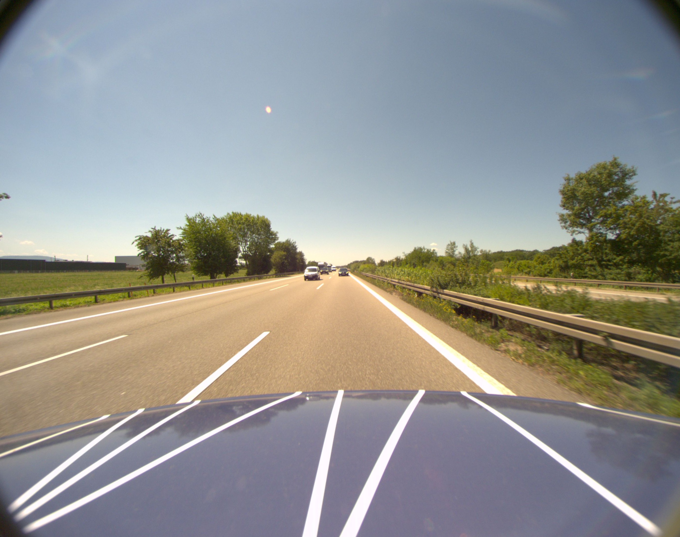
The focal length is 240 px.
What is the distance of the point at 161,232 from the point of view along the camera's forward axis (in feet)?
89.3

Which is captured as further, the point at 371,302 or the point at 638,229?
the point at 638,229

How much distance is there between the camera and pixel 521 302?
241 inches

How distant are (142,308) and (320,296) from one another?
339 inches

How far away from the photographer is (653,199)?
19568 millimetres

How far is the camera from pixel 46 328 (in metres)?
7.50

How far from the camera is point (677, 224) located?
18.5 m

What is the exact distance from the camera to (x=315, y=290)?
677 inches

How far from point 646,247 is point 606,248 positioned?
3.00m

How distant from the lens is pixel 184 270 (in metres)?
27.7

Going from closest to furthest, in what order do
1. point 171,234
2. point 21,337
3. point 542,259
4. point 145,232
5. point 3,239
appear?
point 21,337 < point 3,239 < point 145,232 < point 171,234 < point 542,259

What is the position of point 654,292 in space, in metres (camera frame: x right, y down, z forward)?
(22.82, 1.55, 17.42)

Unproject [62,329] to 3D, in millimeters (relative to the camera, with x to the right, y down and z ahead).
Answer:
(-8648, 1798, 7399)

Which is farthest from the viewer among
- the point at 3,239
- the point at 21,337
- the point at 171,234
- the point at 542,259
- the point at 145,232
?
the point at 542,259

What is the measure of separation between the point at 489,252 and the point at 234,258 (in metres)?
45.5

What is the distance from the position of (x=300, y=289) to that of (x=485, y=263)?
4014 centimetres

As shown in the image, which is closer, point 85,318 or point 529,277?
point 85,318

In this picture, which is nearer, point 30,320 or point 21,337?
point 21,337

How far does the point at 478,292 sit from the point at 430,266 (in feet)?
220

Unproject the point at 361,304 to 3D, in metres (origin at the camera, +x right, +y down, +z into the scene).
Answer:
(0.89, 1.45, 10.51)

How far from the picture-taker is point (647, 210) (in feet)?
68.3

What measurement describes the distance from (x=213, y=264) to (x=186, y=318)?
1094 inches

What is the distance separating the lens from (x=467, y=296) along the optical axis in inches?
262
